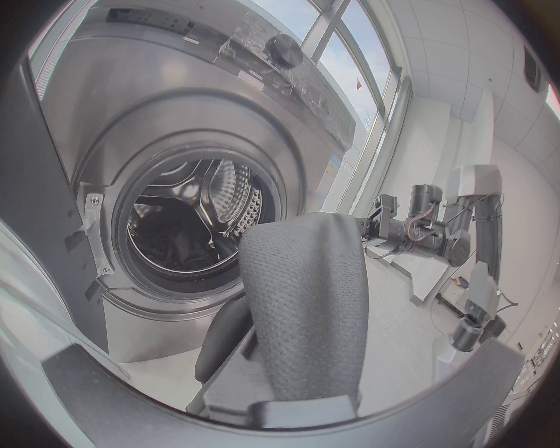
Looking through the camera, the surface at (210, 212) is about 53.5 centimetres away.
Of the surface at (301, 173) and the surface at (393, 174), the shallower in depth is the surface at (301, 173).
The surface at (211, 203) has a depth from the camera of 52.6 centimetres.
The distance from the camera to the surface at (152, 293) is 22.2 centimetres.
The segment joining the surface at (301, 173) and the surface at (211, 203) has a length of 36.3 centimetres.
